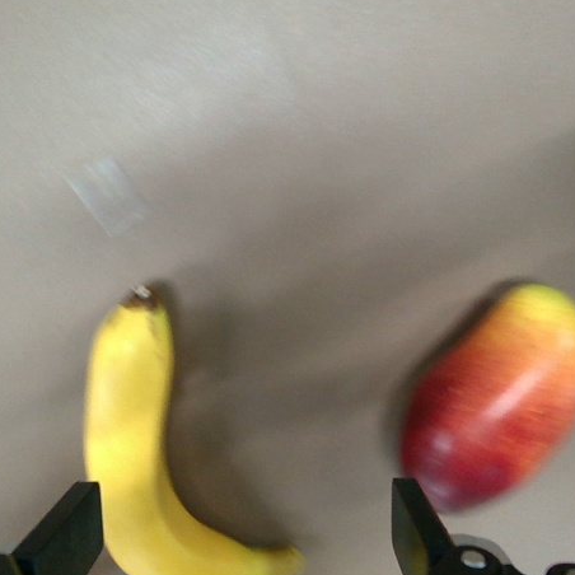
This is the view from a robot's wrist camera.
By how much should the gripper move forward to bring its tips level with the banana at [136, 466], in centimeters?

6.6 cm.

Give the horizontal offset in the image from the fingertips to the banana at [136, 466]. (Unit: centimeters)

Left: 5.7 cm.

